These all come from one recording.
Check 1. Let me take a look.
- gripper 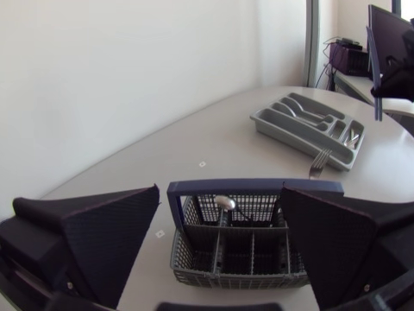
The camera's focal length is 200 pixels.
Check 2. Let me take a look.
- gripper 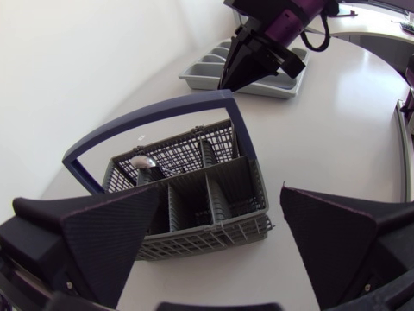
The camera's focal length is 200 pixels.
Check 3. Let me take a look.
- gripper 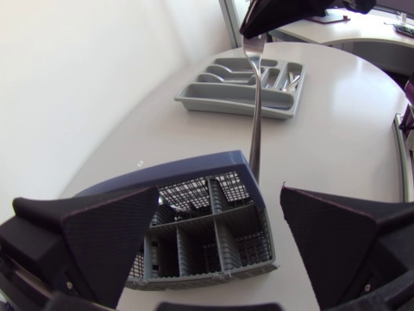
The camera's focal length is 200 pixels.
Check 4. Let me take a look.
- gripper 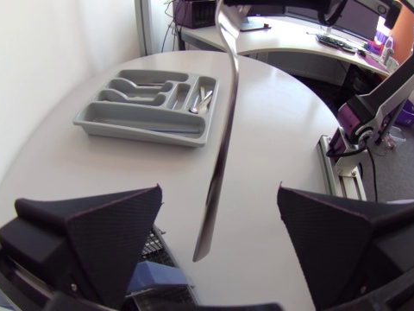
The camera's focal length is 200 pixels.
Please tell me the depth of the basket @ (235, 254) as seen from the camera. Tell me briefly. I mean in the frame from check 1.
It's 32.9 centimetres away.
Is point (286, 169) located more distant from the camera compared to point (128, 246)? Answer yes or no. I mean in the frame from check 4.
Yes.
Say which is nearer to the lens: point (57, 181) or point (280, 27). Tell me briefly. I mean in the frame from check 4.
Point (57, 181) sits closer.
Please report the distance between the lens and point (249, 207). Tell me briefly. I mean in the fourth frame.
Point (249, 207) sits about 34.5 centimetres away.
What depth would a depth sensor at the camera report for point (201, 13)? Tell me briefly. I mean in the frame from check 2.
Maybe 88.3 centimetres.
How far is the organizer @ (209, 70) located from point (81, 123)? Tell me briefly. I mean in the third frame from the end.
Around 49.4 centimetres, point to point.
